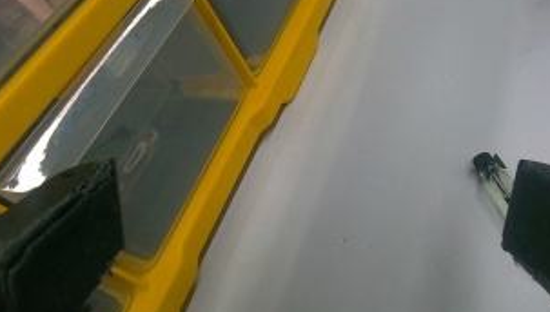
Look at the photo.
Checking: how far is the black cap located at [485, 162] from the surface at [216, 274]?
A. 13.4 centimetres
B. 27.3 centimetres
A.

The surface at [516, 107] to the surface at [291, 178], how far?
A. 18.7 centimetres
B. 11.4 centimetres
B.

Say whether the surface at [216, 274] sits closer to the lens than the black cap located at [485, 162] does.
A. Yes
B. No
B.

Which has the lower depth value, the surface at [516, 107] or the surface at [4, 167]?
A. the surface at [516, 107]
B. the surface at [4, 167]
B.

